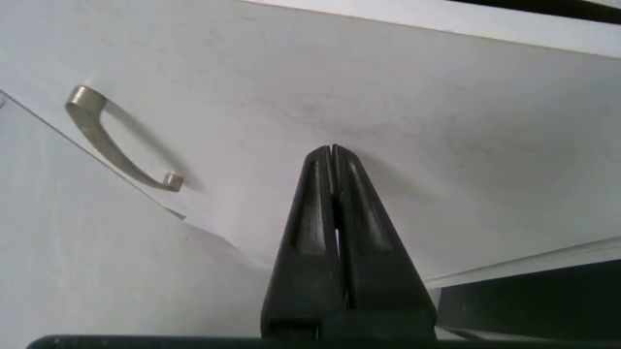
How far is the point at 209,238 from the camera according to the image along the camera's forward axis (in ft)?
3.120

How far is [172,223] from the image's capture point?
38.34 inches

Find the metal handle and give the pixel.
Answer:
(113, 147)

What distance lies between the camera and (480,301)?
66.0 centimetres

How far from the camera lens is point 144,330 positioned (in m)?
0.841
